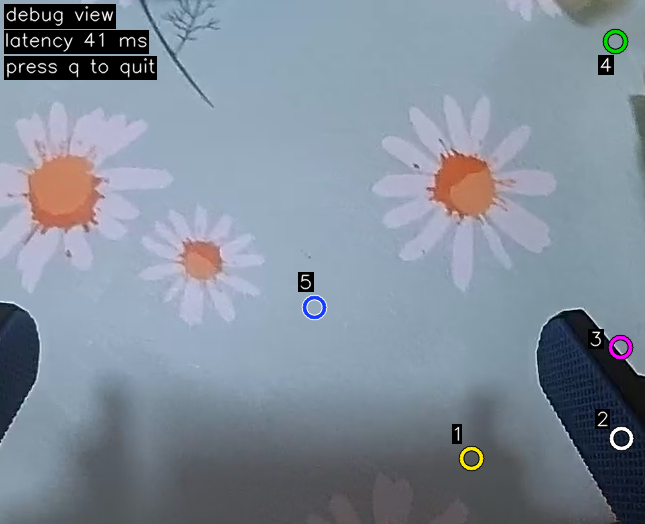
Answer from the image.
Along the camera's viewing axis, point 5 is 18.2 cm out.
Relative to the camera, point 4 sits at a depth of 21.9 cm.
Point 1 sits 17.5 cm from the camera.
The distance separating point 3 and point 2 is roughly 11.7 cm.
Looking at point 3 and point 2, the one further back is point 3.
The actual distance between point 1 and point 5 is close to 6.9 cm.
